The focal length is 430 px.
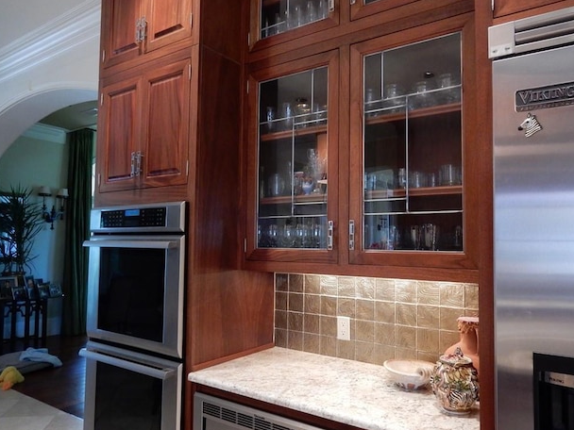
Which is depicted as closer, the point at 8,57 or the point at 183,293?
the point at 183,293

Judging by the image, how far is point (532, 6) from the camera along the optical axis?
3.69 feet

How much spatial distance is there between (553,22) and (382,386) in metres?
1.32

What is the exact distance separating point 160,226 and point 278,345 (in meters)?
0.89

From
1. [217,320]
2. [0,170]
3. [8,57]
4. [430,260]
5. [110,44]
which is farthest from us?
[0,170]

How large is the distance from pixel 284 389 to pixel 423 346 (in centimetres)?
63

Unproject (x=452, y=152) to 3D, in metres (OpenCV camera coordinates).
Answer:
(0.60, -0.23, 1.55)

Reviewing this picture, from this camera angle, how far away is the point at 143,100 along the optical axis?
205 cm

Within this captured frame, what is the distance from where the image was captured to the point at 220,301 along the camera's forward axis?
1906mm

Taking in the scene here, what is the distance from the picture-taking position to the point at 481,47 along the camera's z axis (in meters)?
1.19

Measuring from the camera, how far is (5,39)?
3.59 meters

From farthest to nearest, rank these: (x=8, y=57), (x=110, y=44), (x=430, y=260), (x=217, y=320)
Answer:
(x=8, y=57) → (x=110, y=44) → (x=217, y=320) → (x=430, y=260)

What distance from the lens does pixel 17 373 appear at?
4.05m

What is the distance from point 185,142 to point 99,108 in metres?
0.73

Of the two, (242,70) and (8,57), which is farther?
(8,57)

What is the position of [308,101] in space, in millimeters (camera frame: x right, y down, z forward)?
(95, -512, 1917)

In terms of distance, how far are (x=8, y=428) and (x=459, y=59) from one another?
3.77 metres

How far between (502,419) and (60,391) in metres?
4.01

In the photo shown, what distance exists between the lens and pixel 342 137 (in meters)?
1.75

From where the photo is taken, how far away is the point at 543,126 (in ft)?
3.43

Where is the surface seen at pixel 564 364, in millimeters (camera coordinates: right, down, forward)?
(639, 345, 986)

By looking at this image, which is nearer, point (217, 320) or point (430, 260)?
point (430, 260)

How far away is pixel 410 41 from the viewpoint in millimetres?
1642
